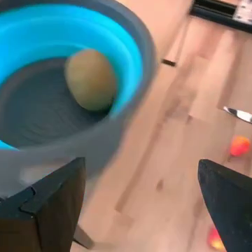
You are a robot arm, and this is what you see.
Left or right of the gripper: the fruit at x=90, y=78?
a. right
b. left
b
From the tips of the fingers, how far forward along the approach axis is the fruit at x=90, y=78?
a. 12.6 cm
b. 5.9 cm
a
